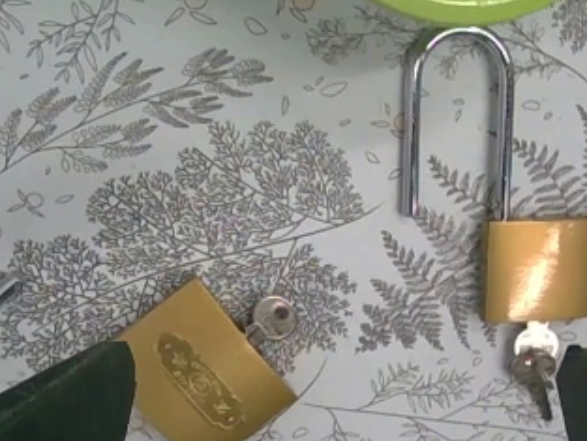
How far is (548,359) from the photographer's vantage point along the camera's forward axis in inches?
12.66

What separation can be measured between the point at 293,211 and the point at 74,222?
86mm

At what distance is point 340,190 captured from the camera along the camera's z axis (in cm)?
30.6

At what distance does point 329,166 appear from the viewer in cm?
30.4

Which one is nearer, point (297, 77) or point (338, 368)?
point (297, 77)

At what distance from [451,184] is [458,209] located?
1.1 cm

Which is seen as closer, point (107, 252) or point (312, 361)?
point (107, 252)

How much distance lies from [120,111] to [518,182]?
0.169 metres

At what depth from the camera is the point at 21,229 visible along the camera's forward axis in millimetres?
289

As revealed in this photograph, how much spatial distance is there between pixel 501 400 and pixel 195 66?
0.201 m

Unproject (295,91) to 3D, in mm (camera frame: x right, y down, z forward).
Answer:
(1, -51, 298)

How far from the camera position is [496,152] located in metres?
0.315

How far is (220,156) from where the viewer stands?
0.973 feet

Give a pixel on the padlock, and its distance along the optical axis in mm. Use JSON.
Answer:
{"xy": [546, 269], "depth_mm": 309}

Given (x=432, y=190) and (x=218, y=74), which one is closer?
(x=218, y=74)

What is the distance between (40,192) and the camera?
0.288 m

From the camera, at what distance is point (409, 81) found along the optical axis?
302 mm

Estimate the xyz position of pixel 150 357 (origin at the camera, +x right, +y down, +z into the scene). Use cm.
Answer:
(-5.5, 5.3, 28.8)
